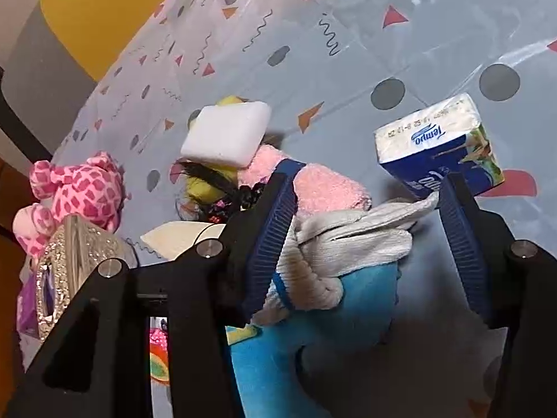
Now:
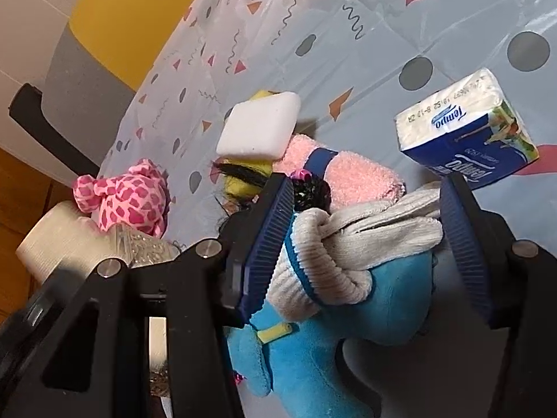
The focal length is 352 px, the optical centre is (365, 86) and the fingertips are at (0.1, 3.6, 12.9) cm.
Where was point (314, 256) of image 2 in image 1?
[293, 261]
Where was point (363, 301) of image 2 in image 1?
[334, 307]
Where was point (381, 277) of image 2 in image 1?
[350, 285]
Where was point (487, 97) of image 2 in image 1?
[466, 118]
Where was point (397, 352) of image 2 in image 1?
[357, 360]
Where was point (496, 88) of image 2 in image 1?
[474, 111]
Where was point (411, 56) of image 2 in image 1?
[384, 78]
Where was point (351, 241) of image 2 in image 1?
[327, 248]
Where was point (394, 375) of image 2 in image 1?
[352, 383]
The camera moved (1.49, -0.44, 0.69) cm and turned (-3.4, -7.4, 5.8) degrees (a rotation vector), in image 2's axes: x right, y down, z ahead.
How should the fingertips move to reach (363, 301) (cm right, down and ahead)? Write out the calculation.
In image 1: (334, 307)
Lens distortion: too large to triangulate
Depth by eye ≈ 15.7 cm
Right of the camera ≈ -0.1 cm
Down from the camera ≈ 11.1 cm
Offset = (right, down, depth) - fingertips = (-0.1, 11.1, 15.7) - (0.1, 3.6, 12.9) = (-0.2, 7.5, 2.8) cm
Between the fingers? no
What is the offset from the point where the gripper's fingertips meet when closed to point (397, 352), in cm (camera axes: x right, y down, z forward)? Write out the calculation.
In image 1: (357, 360)
Lens distortion: too large to triangulate
Depth by eye ≈ 16.9 cm
Right of the camera ≈ 2.0 cm
Down from the camera ≈ 16.2 cm
Offset = (right, down, depth) - fingertips = (2.0, 16.2, 16.9) - (0.1, 3.6, 12.9) = (1.9, 12.6, 4.0) cm
Between the fingers? no
